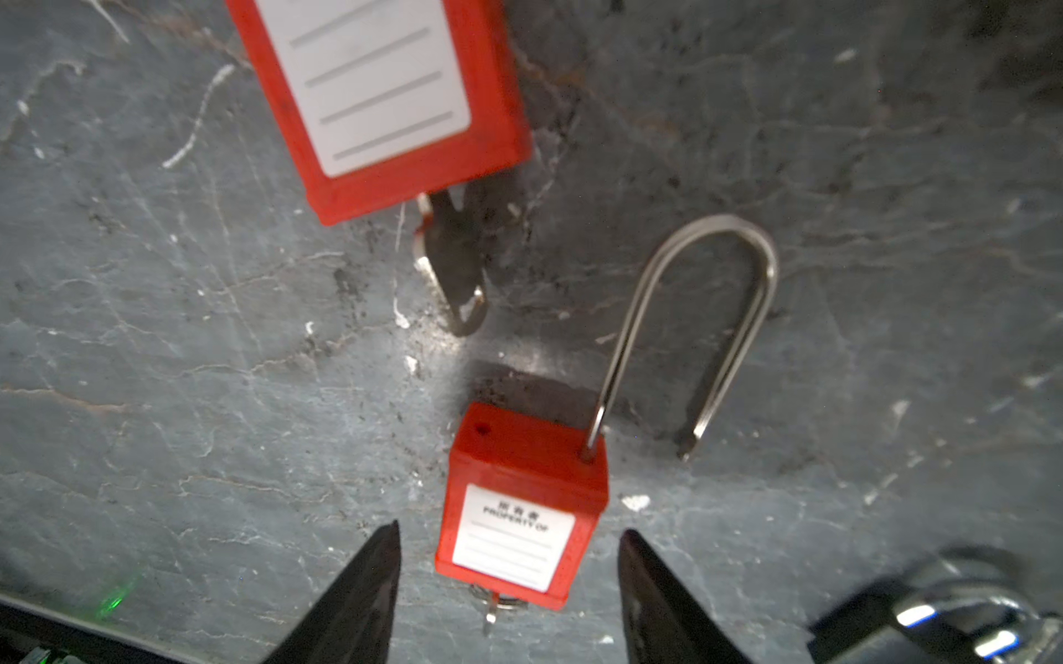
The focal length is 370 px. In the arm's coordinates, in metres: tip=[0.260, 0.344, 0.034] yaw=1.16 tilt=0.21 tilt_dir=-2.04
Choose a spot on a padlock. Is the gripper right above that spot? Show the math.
Padlock: at (526, 503)
Spot straight below the gripper: (506, 534)
Gap right in the image ≈ 0.005 m
Gap up in the image ≈ 0.011 m
Image right, in the arm's axes = (cos(yaw), sin(yaw)) = (cos(1.16), sin(1.16)) = (0.399, 0.917)
Image up, in the arm's axes = (-sin(yaw), cos(yaw)) = (-0.917, 0.399)
Move = gap right × image right + gap up × image up = 0.005 × (0.399, 0.917) + 0.011 × (-0.917, 0.399) = (-0.008, 0.009) m
Goal = tip + move = (0.260, 0.344) + (-0.008, 0.009) = (0.252, 0.353) m
Length of the move = √((-0.008)² + 0.009²) = 0.012 m
Lined up (within 0.02 m)? 0.012 < 0.02, so yes
